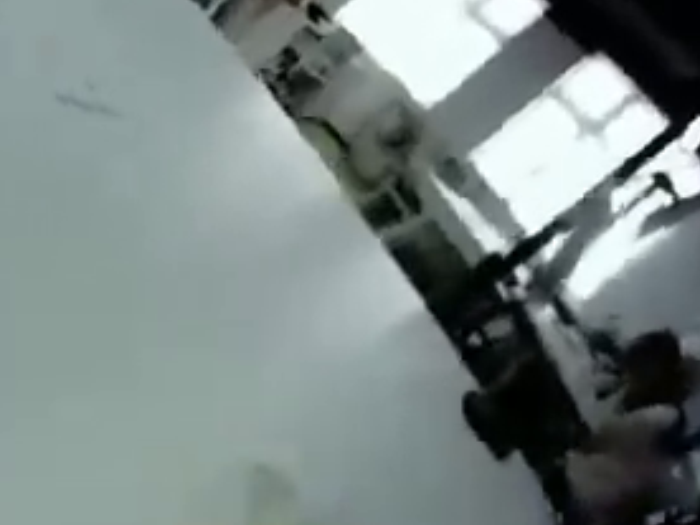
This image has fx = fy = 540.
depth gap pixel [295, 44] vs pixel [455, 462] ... 3.8 m
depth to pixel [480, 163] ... 4.6 m
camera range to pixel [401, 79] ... 4.9 m
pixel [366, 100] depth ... 4.7 m
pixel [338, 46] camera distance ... 4.4 m
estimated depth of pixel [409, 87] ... 4.9 m
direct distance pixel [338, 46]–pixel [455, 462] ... 4.4 m
